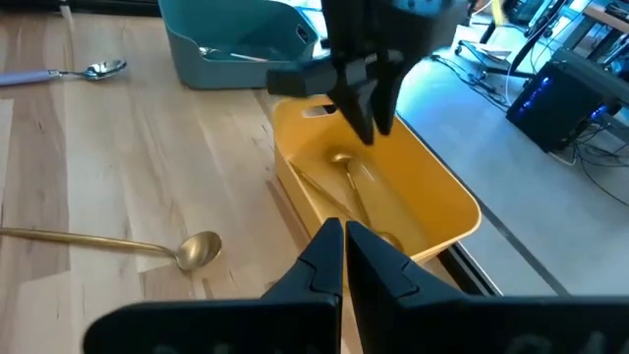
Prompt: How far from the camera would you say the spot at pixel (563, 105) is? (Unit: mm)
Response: about 2276 millimeters

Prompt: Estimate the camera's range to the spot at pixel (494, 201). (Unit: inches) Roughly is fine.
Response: about 73 inches

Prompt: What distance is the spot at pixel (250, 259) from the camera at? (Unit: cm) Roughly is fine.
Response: about 29 centimeters

